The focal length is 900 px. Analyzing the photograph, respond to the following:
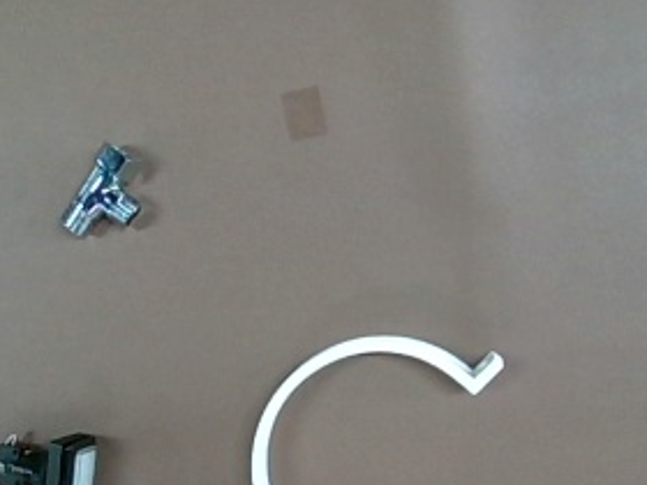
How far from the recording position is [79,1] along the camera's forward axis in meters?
0.570

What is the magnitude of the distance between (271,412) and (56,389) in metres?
0.140

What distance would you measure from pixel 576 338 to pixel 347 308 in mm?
144

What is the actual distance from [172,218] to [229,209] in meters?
0.037

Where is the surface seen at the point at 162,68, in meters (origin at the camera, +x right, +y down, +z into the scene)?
(-0.098, -0.105, 0.567)

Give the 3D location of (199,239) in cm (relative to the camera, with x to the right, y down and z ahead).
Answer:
(-7.7, -0.1, 56.5)

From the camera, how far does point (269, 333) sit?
56.2 cm

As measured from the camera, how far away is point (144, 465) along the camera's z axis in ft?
1.854

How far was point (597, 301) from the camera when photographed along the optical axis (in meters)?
0.554

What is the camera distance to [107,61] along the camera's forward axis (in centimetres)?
56.9

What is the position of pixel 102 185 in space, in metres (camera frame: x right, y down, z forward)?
(-0.135, -0.033, 0.558)

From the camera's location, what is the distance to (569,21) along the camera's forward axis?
55.7 cm

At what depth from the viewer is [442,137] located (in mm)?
559

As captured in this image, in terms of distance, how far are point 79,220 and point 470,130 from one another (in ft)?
0.807

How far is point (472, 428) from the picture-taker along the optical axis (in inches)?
21.90

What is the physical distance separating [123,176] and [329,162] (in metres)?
0.128

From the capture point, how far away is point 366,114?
1.842 ft

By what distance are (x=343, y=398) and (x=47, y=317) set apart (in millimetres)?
195
